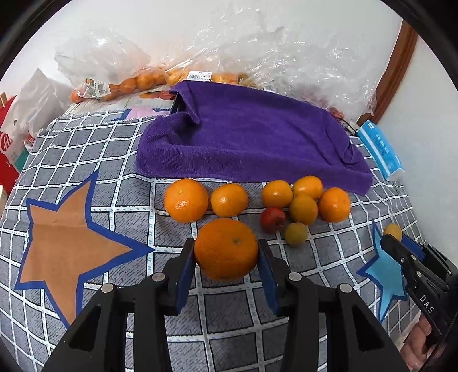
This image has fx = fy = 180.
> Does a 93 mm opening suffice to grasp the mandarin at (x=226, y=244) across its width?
Yep
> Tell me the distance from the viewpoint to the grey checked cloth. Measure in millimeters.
Approx. 109 mm
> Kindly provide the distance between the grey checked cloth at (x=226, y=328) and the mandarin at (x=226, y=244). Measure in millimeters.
Approx. 76 mm
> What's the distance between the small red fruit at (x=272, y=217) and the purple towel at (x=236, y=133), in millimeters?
Approx. 145 mm
